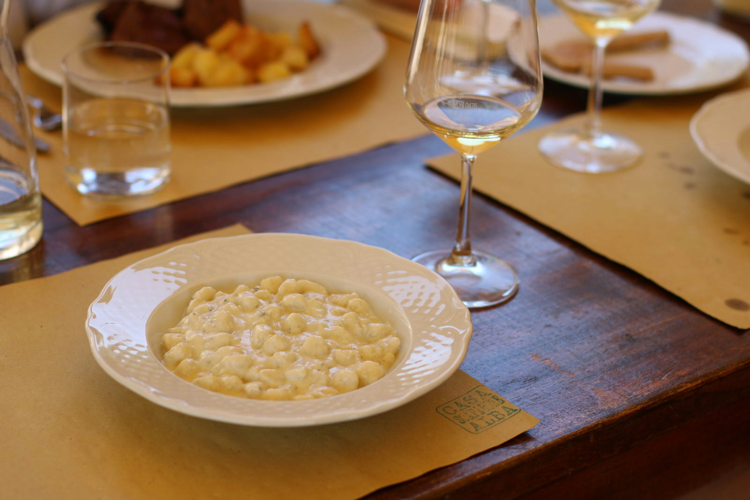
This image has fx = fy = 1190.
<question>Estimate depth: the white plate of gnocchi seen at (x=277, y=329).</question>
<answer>82 centimeters.</answer>
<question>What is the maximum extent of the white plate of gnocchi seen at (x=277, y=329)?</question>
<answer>26 centimeters.</answer>
